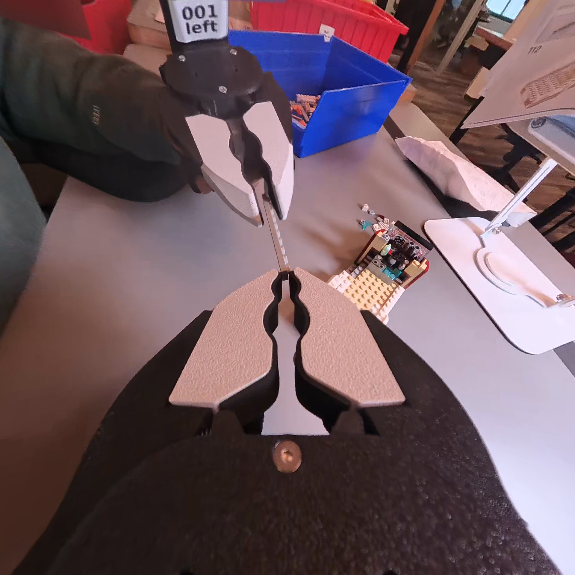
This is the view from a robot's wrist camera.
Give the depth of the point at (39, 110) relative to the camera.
0.248 m.

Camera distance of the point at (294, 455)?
0.051 m.

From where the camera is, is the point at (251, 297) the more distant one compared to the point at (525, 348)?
No.

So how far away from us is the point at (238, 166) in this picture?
0.164 m.

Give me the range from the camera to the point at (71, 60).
0.237 m.

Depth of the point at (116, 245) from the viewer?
0.244 m.

